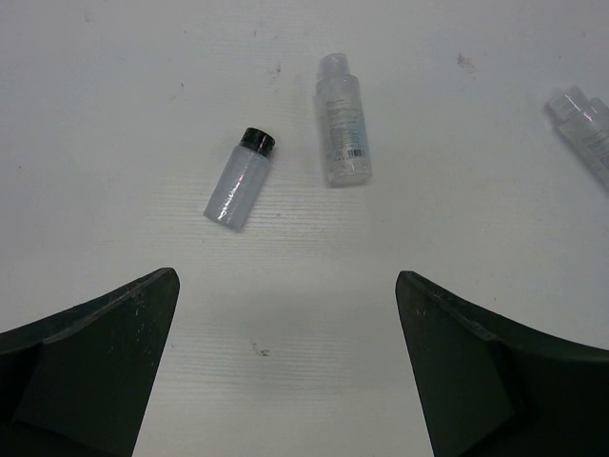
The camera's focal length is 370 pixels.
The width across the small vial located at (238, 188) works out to 35 mm.
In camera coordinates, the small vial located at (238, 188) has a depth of 325 mm.
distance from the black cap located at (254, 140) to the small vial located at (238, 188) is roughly 45 mm
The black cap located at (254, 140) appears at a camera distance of 330 mm.
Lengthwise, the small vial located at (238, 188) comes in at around 90 mm.
